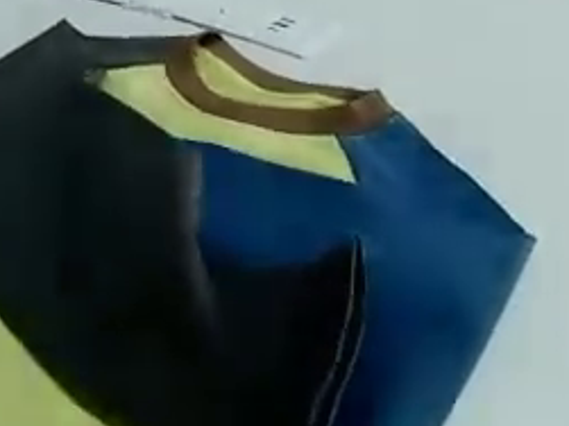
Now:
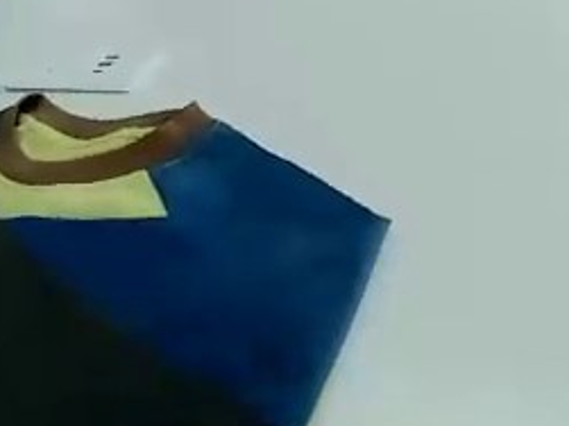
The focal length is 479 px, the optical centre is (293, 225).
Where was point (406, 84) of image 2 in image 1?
[547, 129]
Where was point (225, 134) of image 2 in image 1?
[404, 127]
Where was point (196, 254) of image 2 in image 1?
[381, 224]
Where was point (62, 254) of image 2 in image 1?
[251, 189]
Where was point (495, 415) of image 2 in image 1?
out of view
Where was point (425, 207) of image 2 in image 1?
[555, 237]
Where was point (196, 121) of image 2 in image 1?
[379, 107]
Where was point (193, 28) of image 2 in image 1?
[361, 16]
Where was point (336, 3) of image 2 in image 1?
[489, 34]
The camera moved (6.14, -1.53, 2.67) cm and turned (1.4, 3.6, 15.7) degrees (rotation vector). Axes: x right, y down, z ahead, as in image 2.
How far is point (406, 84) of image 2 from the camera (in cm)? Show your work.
In image 1: (547, 129)
Lens distortion: too large to triangulate
Depth by eye ~ 26.4 cm
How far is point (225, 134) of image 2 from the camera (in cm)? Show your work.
In image 1: (404, 127)
Lens distortion: small
With the camera's turn undone = (404, 127) rotated by (-1.4, -3.6, -15.7) degrees = (344, 118)
Parallax in x = 344 - 225 = 119 px
Pixels from centre = 344 - 293 = 51 px
Depth = (focal length * move right - pixels from centre * move ahead) / parallax = (479 * 6.14 - 51 * 2.67) / 119 = (2941.06 - 136.17) / 119 = 2804.89 / 119 = 23.6 cm
